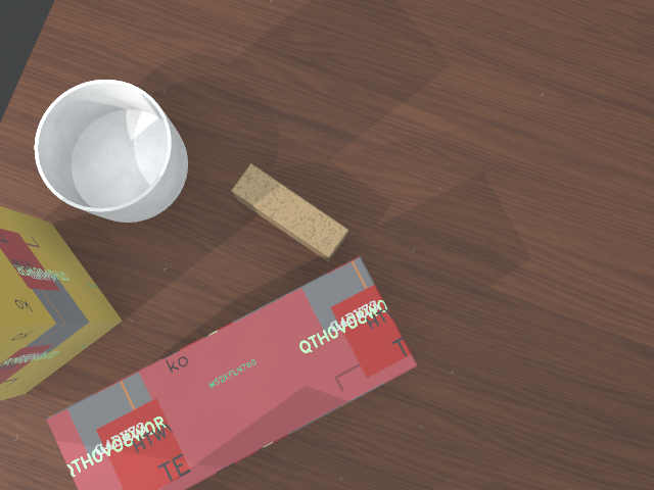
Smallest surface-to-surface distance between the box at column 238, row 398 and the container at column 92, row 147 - 3.9 inches
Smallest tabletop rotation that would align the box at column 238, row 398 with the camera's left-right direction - 27 deg
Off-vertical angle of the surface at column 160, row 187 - 1 deg
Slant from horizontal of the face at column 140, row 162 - 0 deg
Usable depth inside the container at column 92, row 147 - 1.8 inches
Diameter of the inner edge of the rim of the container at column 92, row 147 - 3.3 inches
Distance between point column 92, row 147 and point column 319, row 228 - 7.1 inches
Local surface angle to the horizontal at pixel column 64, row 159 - 88 deg
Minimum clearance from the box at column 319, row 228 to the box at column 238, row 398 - 0.5 inches
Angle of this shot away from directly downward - 7 deg
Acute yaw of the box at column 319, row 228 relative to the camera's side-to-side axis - 34 deg
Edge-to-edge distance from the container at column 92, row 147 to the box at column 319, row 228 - 1.6 inches
